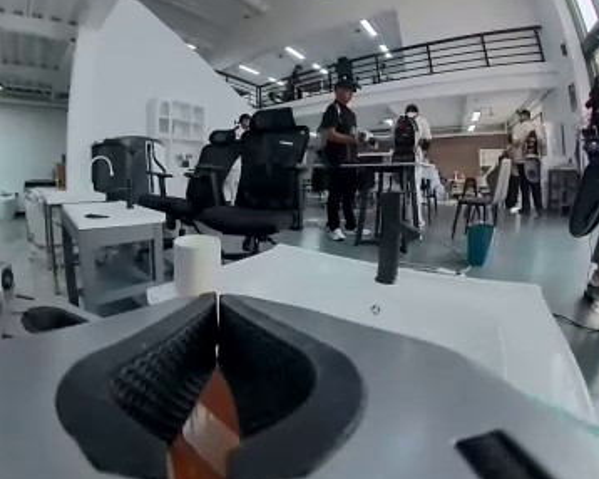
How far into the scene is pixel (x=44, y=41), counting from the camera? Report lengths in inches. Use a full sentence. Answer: Pixel (x=44, y=41) is at a depth of 62.2 in.
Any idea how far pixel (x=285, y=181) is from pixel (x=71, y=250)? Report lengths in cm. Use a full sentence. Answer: Measured point to point, pixel (x=285, y=181) and pixel (x=71, y=250) are 151.0 cm apart.
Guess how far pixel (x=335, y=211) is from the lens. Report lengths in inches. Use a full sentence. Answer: The z-distance from the camera to pixel (x=335, y=211) is 114.6 in.
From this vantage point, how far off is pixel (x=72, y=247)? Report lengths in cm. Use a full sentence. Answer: The z-distance from the camera to pixel (x=72, y=247) is 123.5 cm.
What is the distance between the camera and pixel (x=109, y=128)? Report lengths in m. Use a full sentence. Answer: Pixel (x=109, y=128) appears at a camera distance of 2.615 m.
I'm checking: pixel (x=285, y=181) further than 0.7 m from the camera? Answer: yes
